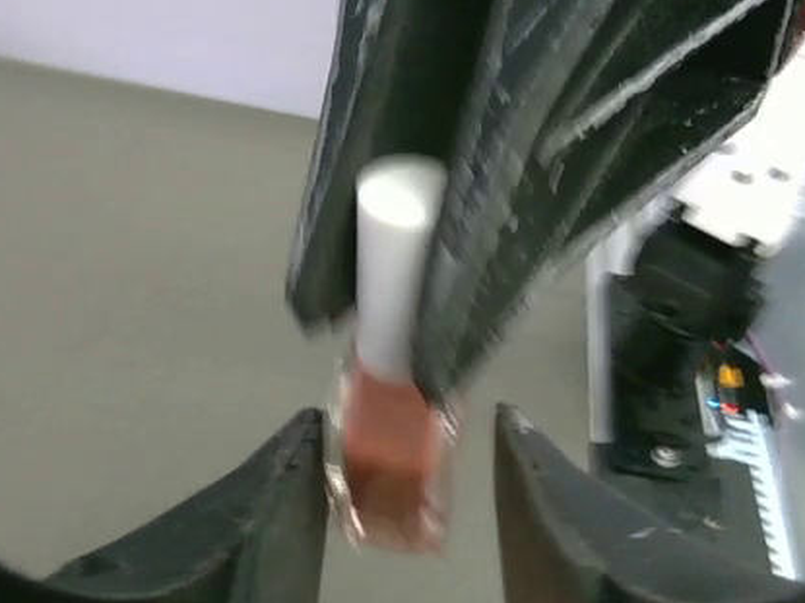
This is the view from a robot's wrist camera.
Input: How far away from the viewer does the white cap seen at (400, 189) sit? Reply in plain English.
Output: Its depth is about 4.0 inches.
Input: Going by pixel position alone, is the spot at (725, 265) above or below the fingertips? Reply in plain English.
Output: The spot at (725, 265) appears above the fingertips in the 2D image.
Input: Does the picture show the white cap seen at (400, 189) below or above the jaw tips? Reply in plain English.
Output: The white cap seen at (400, 189) appears above the jaw tips in the picture.
